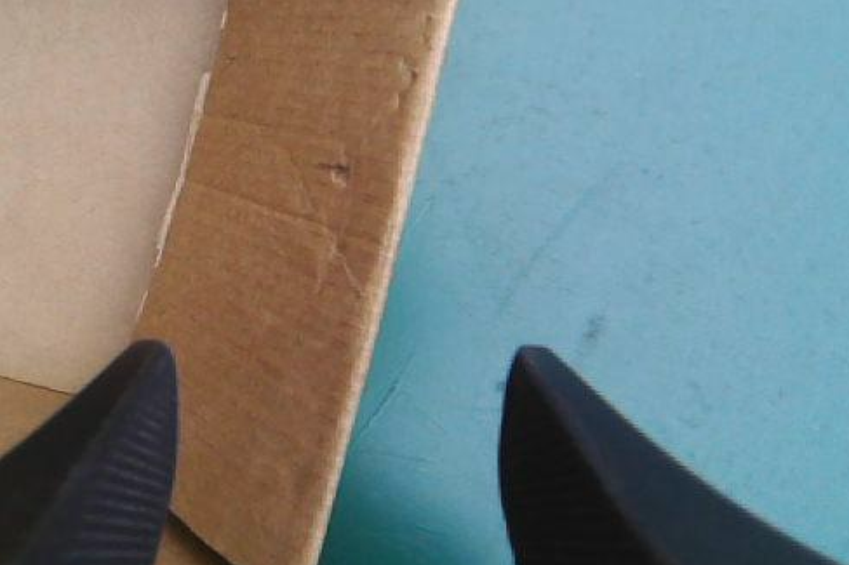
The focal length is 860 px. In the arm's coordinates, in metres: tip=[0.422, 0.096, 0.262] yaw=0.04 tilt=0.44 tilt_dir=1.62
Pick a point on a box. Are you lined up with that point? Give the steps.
Box: pixel (47, 166)
Going straight down, the gripper lands at: (336, 353)
Gap right in the picture ≈ -0.101 m
Gap up in the picture ≈ 0.048 m
Picture right, in the arm's axes = (cos(yaw), sin(yaw)) = (cos(0.04), sin(0.04)) = (0.999, 0.040)
Picture up, in the arm's axes = (-sin(yaw), cos(yaw)) = (-0.040, 0.999)
Move = gap right × picture right + gap up × picture up = -0.101 × (0.999, 0.040) + 0.048 × (-0.040, 0.999) = (-0.103, 0.044) m
Goal = tip + move = (0.422, 0.096) + (-0.103, 0.044) = (0.319, 0.140) m
Distance to move = √((-0.103)² + 0.044²) = 0.112 m
Lined up (within 0.02 m)? 0.112 ≥ 0.02, so no
